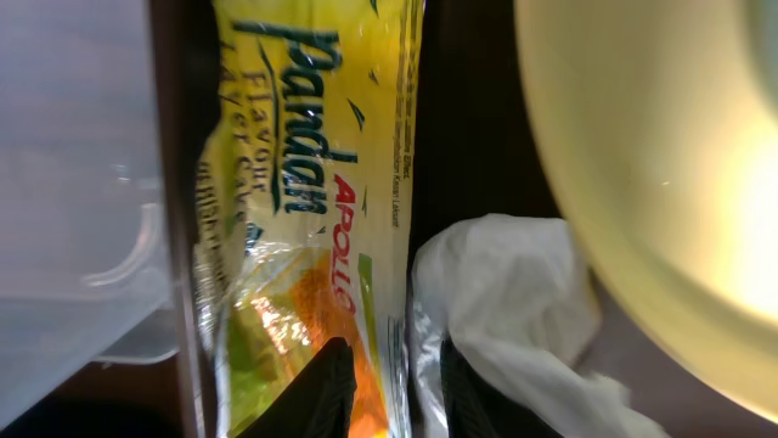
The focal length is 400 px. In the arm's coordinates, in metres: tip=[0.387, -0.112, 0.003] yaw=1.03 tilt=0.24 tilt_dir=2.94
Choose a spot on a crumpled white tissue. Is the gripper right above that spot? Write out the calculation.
Crumpled white tissue: pixel (511, 303)
Spot straight below the gripper: (388, 359)
Gap right in the image ≈ 0.028 m
Gap up in the image ≈ 0.016 m
Image right, in the arm's axes = (cos(yaw), sin(yaw)) = (cos(1.03), sin(1.03)) = (0.515, 0.857)
Image up, in the arm's axes = (-sin(yaw), cos(yaw)) = (-0.857, 0.515)
Move = gap right × image right + gap up × image up = 0.028 × (0.515, 0.857) + 0.016 × (-0.857, 0.515) = (0.001, 0.032) m
New position = tip + move = (0.387, -0.112) + (0.001, 0.032) = (0.388, -0.080) m
Distance to move = √(0.001² + 0.032²) = 0.032 m
Lined up (within 0.02 m)? 0.032 ≥ 0.02, so no
